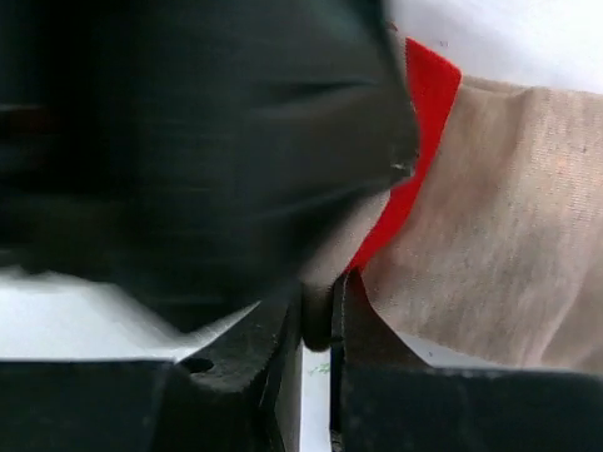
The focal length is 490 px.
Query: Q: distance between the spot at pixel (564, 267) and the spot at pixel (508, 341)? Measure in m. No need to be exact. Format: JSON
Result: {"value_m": 0.03}
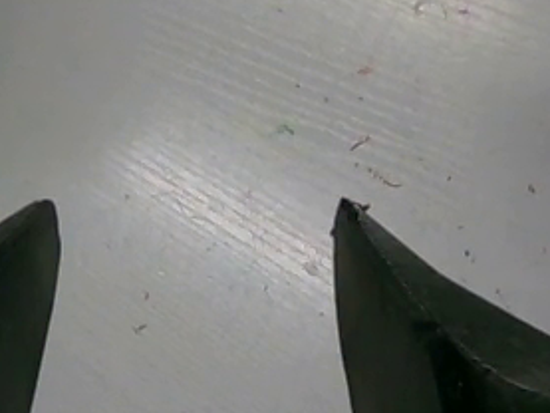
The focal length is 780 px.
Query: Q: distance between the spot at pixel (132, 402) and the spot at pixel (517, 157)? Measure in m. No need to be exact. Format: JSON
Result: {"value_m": 0.19}
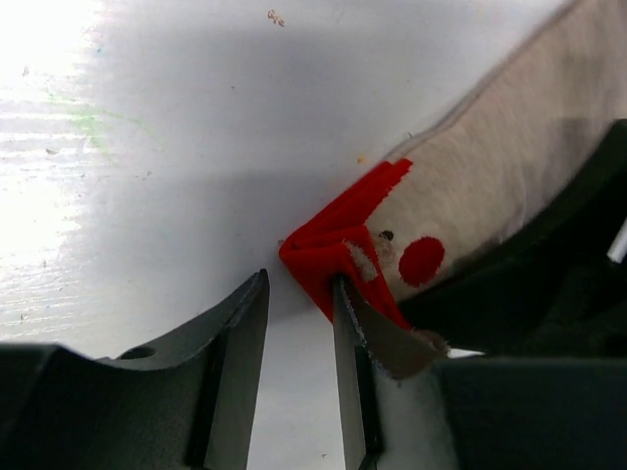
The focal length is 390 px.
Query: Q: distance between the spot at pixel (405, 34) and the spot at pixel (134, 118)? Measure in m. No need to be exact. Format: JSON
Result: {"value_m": 0.09}
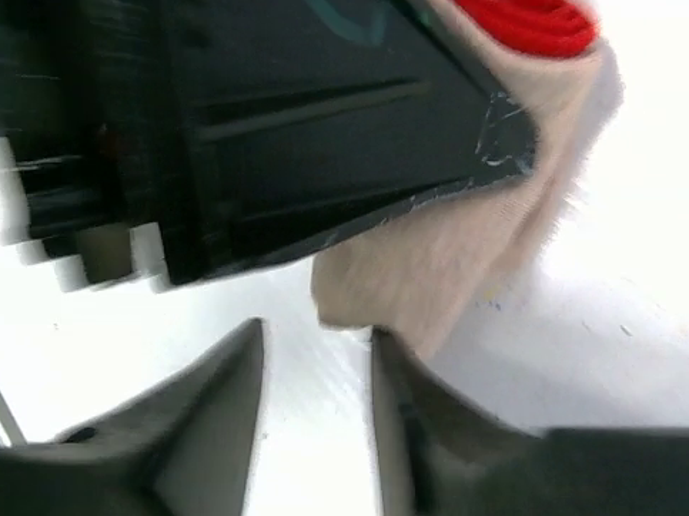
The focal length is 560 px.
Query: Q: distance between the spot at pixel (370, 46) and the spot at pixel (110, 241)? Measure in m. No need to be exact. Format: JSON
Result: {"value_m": 0.05}
